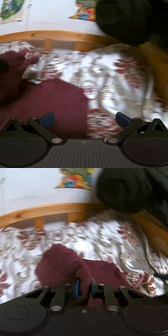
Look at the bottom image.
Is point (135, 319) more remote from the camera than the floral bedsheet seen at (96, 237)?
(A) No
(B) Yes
A
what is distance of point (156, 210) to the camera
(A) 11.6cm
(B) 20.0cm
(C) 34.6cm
C
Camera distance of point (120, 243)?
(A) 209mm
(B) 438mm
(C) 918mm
B
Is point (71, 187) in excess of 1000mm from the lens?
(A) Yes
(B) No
B
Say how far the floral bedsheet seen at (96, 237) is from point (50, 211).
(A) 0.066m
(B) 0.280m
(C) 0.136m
B
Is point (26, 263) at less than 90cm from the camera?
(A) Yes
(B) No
A
